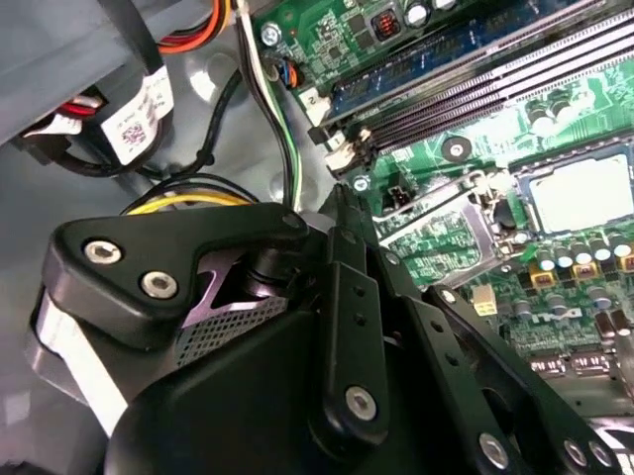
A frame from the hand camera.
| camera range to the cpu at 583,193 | 15.4 centimeters |
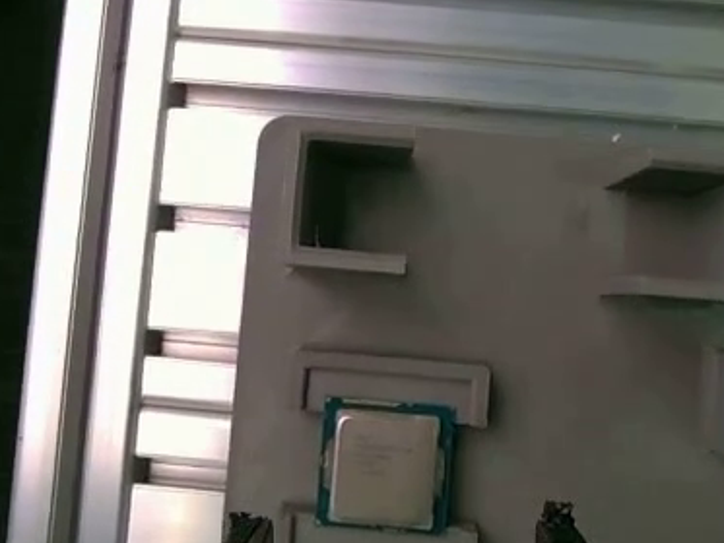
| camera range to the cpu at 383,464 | 22.0 centimeters |
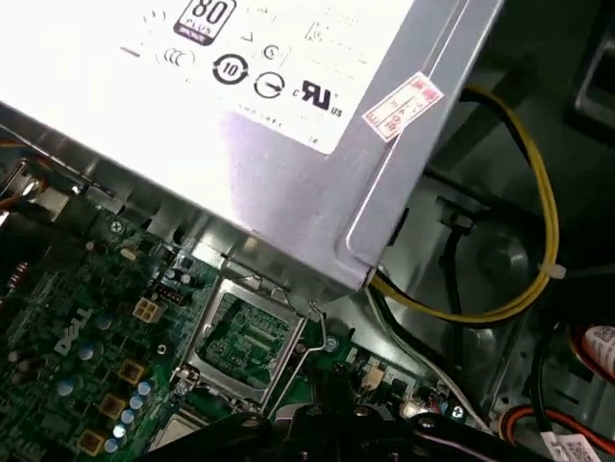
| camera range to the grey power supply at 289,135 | 7.0 centimeters |
